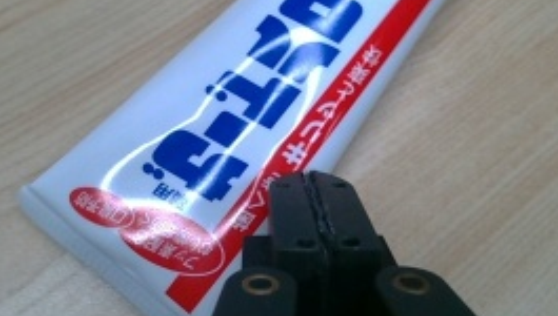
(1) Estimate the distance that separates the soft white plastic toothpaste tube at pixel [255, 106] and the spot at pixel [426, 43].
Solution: Looks like 6.6 cm.
